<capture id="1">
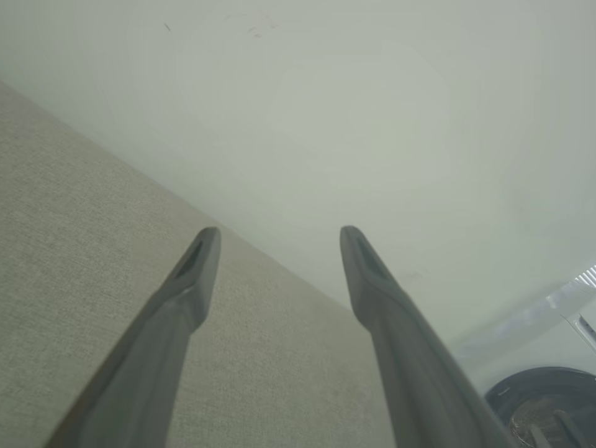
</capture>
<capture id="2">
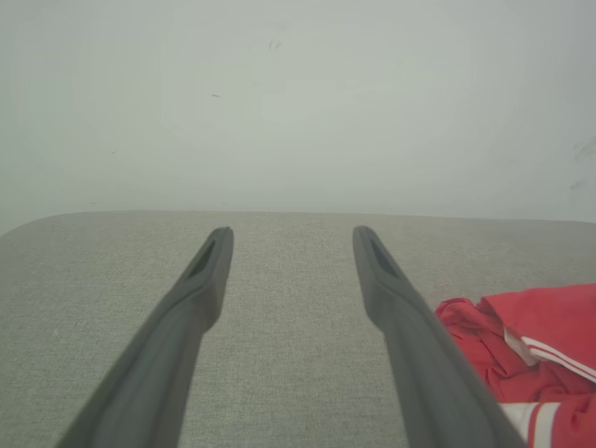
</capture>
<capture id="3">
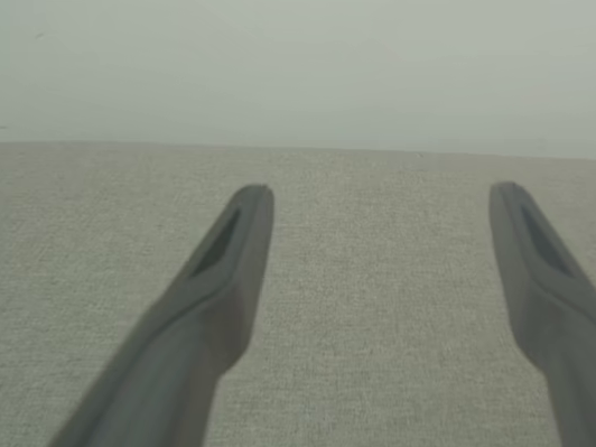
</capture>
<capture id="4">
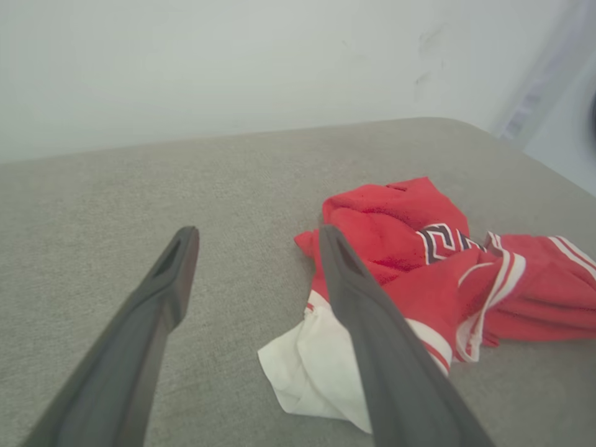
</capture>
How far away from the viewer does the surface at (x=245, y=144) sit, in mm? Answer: 424 mm
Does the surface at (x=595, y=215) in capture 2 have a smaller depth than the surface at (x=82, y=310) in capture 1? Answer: No
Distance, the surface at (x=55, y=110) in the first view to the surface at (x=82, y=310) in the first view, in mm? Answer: 463 mm
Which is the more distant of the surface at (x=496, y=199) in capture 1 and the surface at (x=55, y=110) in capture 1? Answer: The surface at (x=496, y=199) in capture 1
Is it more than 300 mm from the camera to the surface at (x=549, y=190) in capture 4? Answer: Yes
